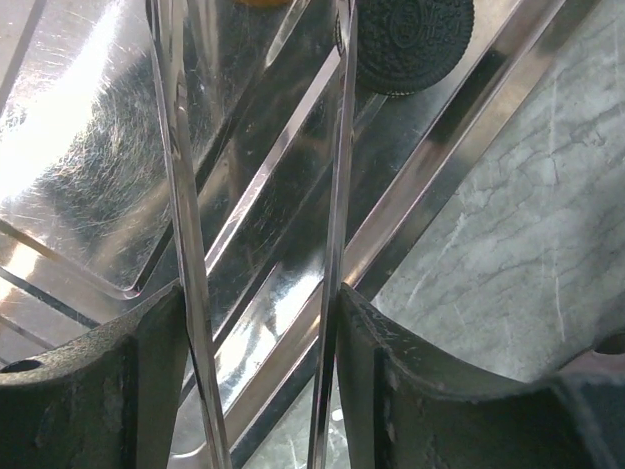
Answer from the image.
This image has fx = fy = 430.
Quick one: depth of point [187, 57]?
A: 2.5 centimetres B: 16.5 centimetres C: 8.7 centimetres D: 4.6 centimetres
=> B
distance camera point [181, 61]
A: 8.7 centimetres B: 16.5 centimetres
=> B
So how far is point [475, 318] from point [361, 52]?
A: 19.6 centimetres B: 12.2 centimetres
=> B
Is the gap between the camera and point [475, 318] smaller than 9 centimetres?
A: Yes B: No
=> B
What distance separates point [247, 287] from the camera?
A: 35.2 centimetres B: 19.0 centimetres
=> B
